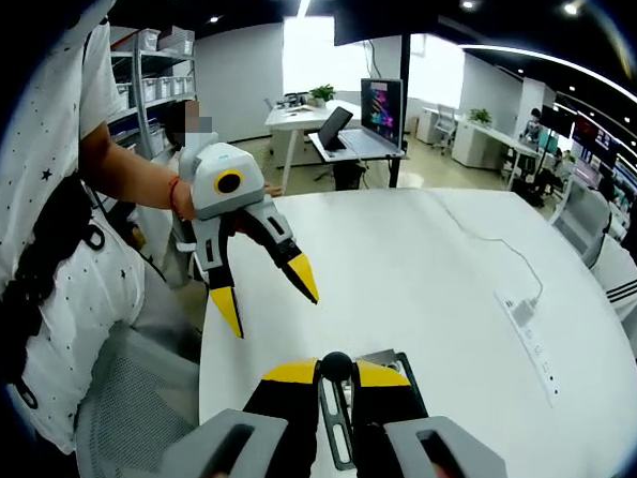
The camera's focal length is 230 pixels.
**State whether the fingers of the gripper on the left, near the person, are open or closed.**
Open

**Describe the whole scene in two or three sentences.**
A white table stands in a bright office, with a power strip on its right side and a gripper with yellow-tipped fingers at the near edge holding a dark, round-topped object. On the left, a person in a white patterned shirt holds another grey and white gripper with yellow tips over the table. Behind them are desks, a laptop, plants, shelves with bins and a few people in the background.

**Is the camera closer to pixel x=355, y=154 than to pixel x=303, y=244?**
nope

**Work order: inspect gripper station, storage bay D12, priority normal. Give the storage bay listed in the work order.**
The storage bay listed is D12.

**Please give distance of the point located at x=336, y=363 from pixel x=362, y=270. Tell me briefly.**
About 0.333 m, straight-line.

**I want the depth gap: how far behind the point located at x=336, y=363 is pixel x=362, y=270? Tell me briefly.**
Approximately 0.324 m.

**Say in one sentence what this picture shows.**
Two yellow-tipped grippers are being used at a white table in an office, one of them held by a person on the left.

